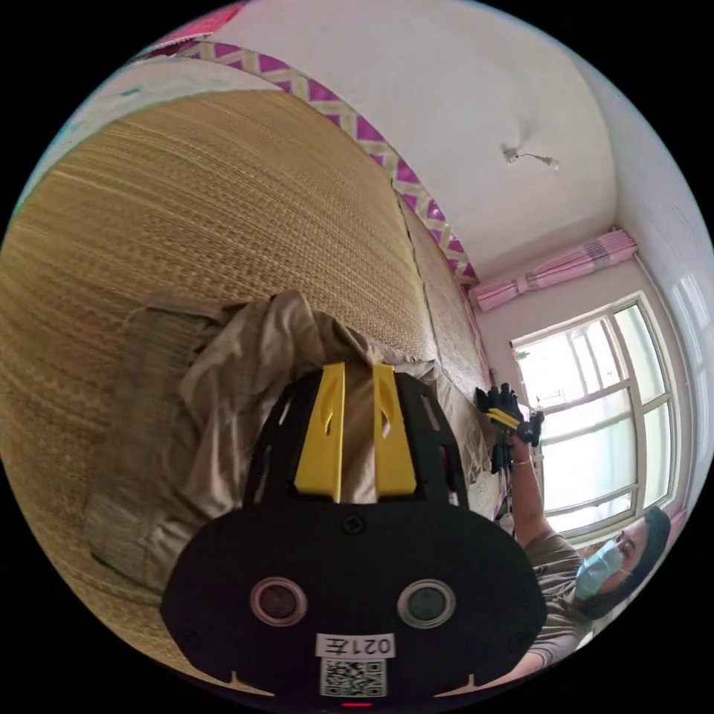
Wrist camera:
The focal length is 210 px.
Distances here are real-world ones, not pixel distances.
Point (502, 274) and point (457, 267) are 0.72 m apart.
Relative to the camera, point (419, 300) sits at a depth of 0.75 m.
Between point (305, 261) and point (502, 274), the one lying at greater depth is point (502, 274).
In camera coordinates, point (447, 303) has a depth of 1.21 m.
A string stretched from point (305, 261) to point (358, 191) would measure 0.61 m.
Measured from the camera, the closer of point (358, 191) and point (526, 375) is point (358, 191).
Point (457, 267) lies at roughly 2.37 m from the camera.
